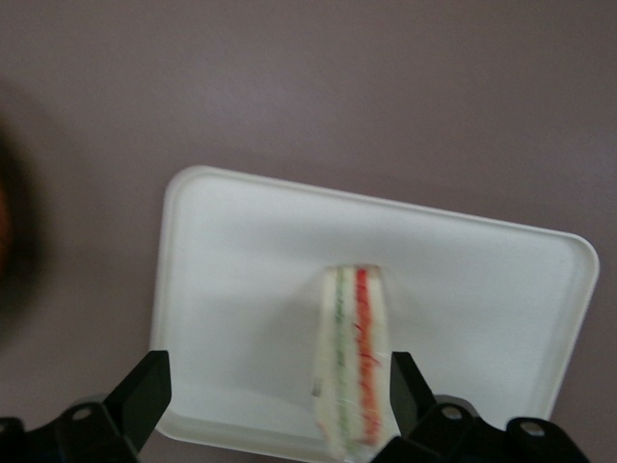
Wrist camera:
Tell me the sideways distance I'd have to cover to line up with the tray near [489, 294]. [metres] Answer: right: 0.175 meters
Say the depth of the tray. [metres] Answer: 0.338 meters
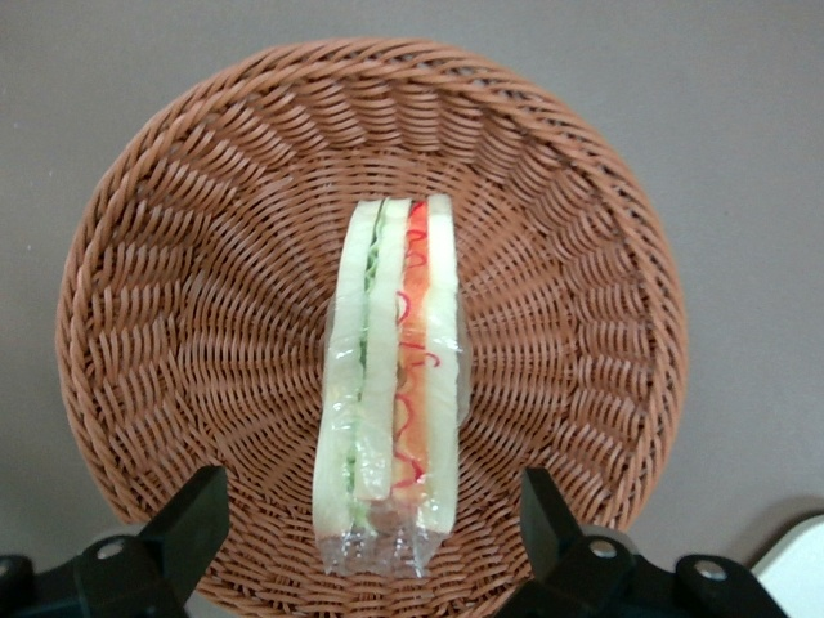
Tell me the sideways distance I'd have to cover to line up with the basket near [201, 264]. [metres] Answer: left: 0.104 meters
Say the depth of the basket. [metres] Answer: 0.271 meters
